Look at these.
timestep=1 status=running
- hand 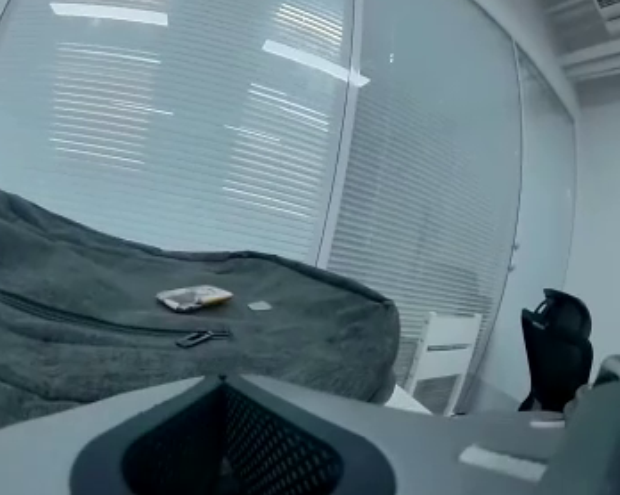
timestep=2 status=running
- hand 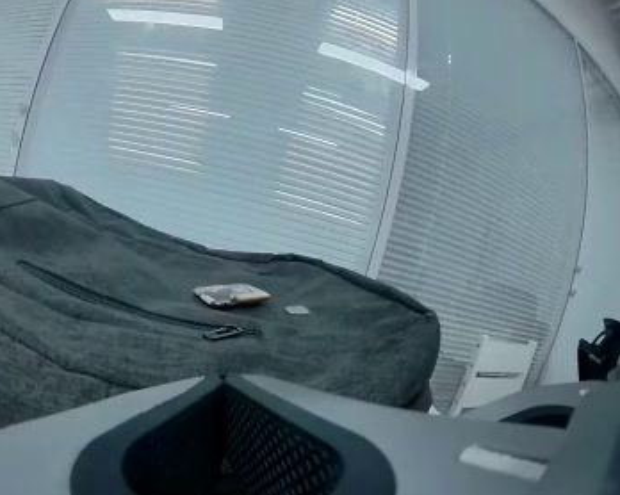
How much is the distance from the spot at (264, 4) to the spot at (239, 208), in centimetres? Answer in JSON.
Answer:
{"estimate_cm": 63.7}
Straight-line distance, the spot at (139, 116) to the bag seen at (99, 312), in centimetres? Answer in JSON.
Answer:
{"estimate_cm": 70.1}
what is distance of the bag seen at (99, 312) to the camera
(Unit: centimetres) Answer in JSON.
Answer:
{"estimate_cm": 11.1}
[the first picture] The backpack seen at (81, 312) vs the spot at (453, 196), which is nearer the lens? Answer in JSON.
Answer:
{"estimate": "backpack seen at (81, 312)"}
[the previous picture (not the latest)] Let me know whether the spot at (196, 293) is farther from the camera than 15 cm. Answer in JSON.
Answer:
{"estimate": true}
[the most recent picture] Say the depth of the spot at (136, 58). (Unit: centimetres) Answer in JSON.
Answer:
{"estimate_cm": 55.5}
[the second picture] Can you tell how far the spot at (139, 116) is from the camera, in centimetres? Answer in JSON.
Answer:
{"estimate_cm": 58.1}
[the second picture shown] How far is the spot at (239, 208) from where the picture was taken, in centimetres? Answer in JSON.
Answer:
{"estimate_cm": 68.8}
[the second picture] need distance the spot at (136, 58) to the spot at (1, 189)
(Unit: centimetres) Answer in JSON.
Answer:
{"estimate_cm": 71.2}
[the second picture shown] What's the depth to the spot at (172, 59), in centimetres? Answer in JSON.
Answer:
{"estimate_cm": 58.7}
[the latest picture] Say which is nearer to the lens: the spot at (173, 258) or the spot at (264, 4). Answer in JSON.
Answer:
{"estimate": "spot at (173, 258)"}
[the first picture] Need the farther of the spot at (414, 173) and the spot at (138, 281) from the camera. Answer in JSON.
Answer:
{"estimate": "spot at (414, 173)"}
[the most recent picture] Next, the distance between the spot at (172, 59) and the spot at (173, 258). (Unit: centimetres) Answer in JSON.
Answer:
{"estimate_cm": 65.2}
